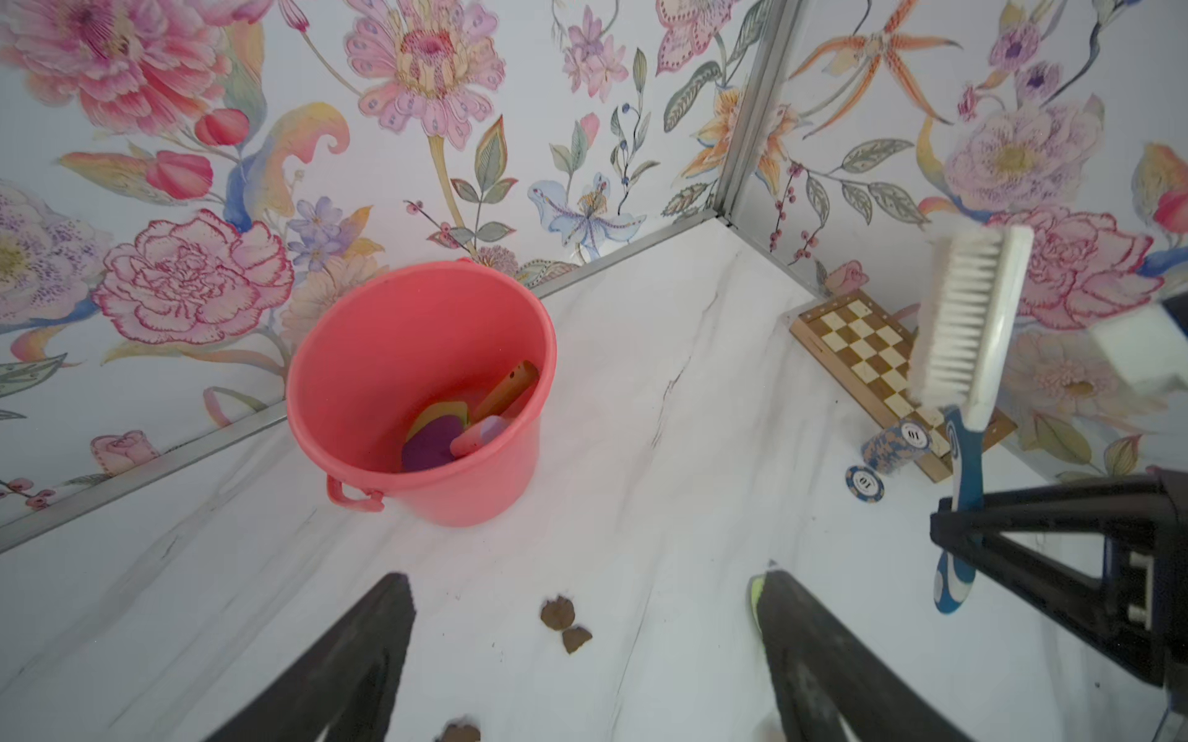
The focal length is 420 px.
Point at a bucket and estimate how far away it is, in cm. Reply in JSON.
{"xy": [359, 334], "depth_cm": 39.5}
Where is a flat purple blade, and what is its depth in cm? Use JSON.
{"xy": [428, 446], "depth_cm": 44.5}
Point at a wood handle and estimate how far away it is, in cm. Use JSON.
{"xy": [507, 389], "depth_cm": 40.1}
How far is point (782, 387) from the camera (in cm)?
54.3
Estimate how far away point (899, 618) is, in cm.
39.9
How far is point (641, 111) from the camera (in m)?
0.580
